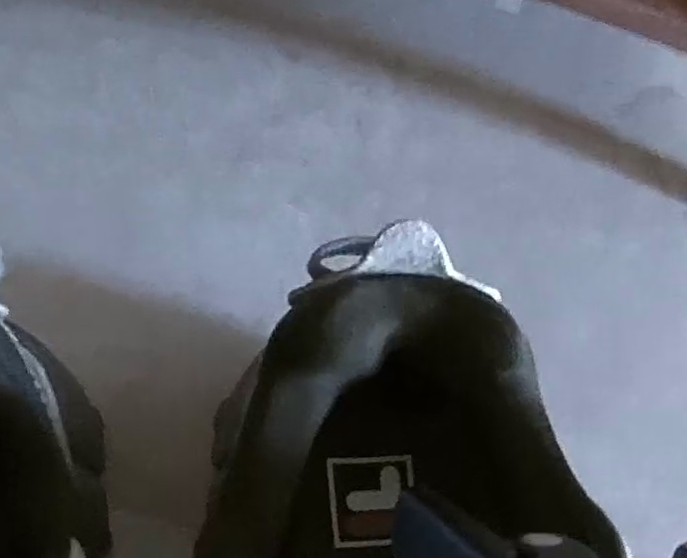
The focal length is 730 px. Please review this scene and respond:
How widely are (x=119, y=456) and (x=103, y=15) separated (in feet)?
0.78

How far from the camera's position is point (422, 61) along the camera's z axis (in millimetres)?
381

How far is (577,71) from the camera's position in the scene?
16.22 inches

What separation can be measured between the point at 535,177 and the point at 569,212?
0.077 feet

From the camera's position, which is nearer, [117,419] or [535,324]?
[117,419]

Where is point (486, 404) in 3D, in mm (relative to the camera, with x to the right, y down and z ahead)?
(32, 27, 161)

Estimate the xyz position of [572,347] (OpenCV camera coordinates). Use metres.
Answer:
(0.093, 0.026, 0.290)

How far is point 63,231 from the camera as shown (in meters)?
0.27

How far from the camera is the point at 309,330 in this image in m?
0.16

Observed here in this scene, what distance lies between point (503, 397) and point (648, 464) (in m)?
0.14

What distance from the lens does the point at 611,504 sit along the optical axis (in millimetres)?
252

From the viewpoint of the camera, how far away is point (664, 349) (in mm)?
302

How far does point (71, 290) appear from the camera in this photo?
0.25m

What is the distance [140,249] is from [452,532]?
0.624ft

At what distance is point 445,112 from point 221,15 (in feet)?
0.41

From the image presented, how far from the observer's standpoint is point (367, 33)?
0.39 meters

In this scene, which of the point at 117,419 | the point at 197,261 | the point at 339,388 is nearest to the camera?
the point at 339,388

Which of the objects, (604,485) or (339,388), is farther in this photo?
(604,485)

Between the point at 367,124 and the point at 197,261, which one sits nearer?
the point at 197,261

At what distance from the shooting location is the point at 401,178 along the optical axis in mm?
323

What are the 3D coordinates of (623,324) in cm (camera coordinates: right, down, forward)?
(12.1, 1.8, 30.4)

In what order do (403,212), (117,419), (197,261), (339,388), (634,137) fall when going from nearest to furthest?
(339,388) → (117,419) → (197,261) → (403,212) → (634,137)
